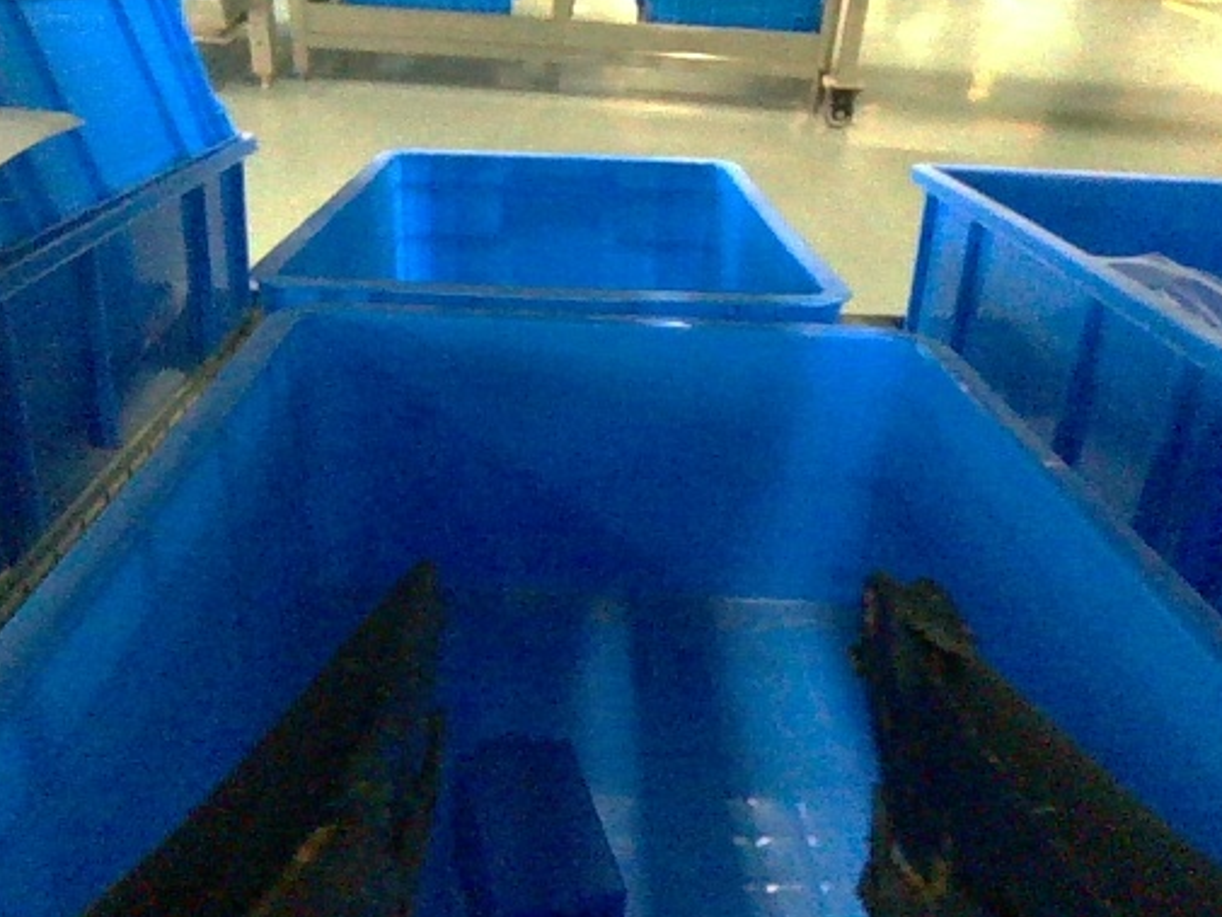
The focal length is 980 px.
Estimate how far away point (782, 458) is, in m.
0.49
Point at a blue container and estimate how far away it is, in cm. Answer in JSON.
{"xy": [490, 231], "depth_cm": 90.9}
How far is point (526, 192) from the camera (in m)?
0.90
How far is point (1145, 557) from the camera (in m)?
0.30
